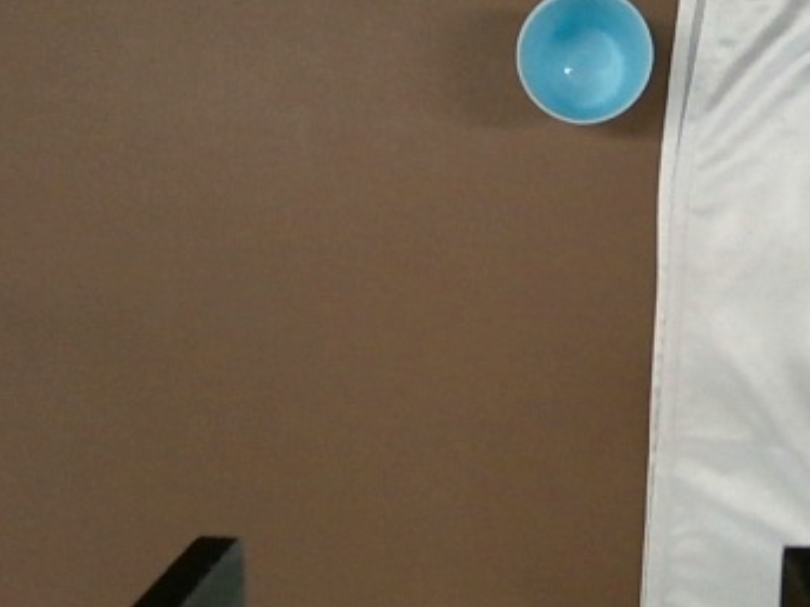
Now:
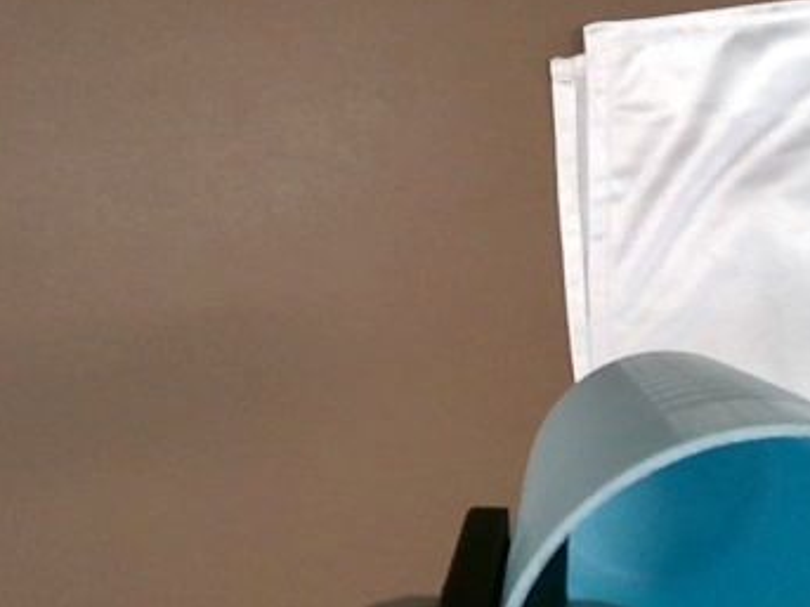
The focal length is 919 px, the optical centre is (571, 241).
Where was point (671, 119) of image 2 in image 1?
[769, 7]
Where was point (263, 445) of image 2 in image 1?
[409, 205]
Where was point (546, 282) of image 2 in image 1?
[651, 116]
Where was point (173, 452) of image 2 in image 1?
[339, 198]
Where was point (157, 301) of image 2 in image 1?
[350, 78]
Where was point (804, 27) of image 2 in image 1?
out of view
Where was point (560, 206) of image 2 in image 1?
[672, 60]
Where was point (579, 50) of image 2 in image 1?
out of view
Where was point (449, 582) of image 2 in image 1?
on the gripper
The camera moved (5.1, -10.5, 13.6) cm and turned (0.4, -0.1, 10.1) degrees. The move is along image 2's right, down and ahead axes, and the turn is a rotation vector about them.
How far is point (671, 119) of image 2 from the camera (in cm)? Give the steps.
Match in image 1: (769, 7)
Lens distortion: small
With the camera's turn undone = (769, 7) rotated by (-0.4, 0.1, -10.1) degrees = (727, -17)
Shift in y = -17 - 119 = -136 px
Pixels from centre = -17 - 241 = -258 px
Depth = (focal length * move down - pixels from centre * move ahead) / shift = (919 * (-10.5) - (-258) * 13.6) / (-136) = (-9649.5 - (-3508.8)) / (-136) = -6140.7 / (-136) = 45.2 cm
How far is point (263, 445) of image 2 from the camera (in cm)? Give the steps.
Match in image 1: (409, 205)
Lens distortion: small
With the camera's turn undone = (409, 205) rotated by (-0.4, 0.1, -10.1) degrees = (407, 240)
Shift in y = 240 - 445 = -205 px
Pixels from centre = 240 - 241 = -1 px
Depth = (focal length * move down - pixels from centre * move ahead) / shift = (919 * (-10.5) - (-1) * 13.6) / (-205) = (-9649.5 - (-13.6)) / (-205) = -9635.9 / (-205) = 47.0 cm
